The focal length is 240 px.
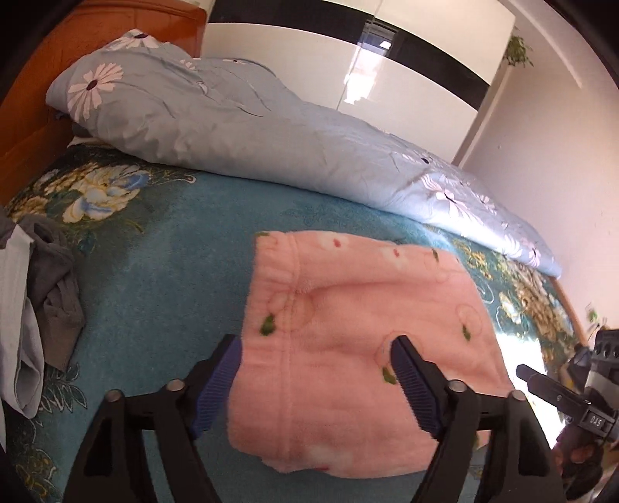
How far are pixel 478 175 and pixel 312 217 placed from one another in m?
3.607

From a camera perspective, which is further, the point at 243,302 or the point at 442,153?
the point at 442,153

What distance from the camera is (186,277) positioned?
24.8cm

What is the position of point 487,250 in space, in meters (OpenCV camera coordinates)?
(0.526, -0.052, 0.564)

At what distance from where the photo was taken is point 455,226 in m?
0.487

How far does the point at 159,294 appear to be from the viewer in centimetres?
22.1

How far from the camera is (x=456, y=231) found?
0.496 metres

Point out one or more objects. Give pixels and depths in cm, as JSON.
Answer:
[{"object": "teal floral bedspread", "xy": [163, 279], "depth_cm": 23.5}]

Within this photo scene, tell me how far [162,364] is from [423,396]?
0.701ft

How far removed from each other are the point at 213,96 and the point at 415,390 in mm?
758

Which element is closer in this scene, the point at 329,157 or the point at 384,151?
the point at 329,157

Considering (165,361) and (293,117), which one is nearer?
(165,361)

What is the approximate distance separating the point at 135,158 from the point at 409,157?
3.059ft

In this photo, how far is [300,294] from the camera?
171mm

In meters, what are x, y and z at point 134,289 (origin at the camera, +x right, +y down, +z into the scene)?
(-0.203, 0.025, 0.212)

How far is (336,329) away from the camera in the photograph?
0.158 meters

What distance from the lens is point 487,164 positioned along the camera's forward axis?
8.112 feet

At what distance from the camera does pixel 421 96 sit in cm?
129.9
